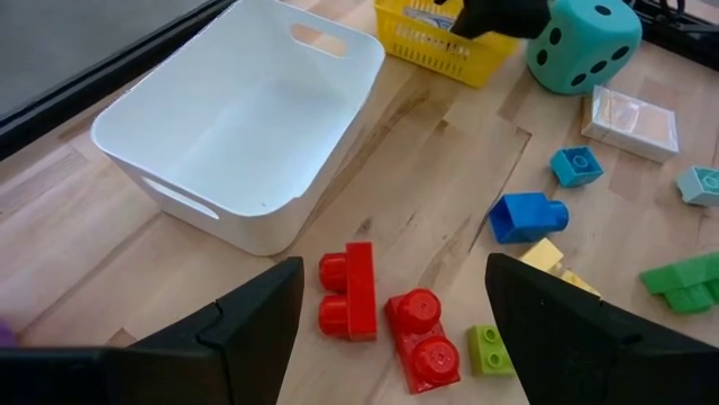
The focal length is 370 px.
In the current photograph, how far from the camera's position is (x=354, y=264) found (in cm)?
25.2

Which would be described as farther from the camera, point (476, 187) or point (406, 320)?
point (476, 187)

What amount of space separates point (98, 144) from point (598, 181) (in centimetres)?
42.1

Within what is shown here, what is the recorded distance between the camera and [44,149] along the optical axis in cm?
31.1

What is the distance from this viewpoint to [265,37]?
338mm

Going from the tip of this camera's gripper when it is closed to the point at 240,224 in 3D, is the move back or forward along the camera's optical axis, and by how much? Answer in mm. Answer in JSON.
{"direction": "forward", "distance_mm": 115}

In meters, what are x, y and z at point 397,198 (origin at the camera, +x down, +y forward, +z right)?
(-0.007, 0.324, 0.031)

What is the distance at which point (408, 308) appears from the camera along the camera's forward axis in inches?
9.32

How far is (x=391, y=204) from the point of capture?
320 millimetres

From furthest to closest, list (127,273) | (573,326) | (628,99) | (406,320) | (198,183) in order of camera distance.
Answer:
1. (628,99)
2. (198,183)
3. (127,273)
4. (406,320)
5. (573,326)

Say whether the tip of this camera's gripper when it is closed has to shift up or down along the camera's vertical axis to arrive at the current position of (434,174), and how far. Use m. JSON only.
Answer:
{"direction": "up", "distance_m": 0.049}

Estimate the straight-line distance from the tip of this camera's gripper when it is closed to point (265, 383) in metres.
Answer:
0.05

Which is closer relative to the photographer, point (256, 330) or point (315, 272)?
point (256, 330)

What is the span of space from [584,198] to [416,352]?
236 millimetres

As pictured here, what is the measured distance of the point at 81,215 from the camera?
0.931ft

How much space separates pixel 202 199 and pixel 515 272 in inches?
7.17

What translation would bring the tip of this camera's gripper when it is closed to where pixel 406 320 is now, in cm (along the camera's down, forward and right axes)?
(5.5, 12.9, 1.8)

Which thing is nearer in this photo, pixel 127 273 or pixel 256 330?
pixel 256 330

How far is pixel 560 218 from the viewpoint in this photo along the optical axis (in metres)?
0.30

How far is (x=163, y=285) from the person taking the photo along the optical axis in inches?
10.37

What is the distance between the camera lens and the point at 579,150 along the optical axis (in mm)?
344

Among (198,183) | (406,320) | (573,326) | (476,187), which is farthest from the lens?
(476,187)

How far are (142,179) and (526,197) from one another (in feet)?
0.95

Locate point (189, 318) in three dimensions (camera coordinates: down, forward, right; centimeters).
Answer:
(2.1, 6.8, -3.3)

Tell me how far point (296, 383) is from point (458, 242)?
16.7cm

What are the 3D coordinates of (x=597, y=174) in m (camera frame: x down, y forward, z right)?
(-0.029, 0.336, 0.218)

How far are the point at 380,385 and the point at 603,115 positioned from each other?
353 millimetres
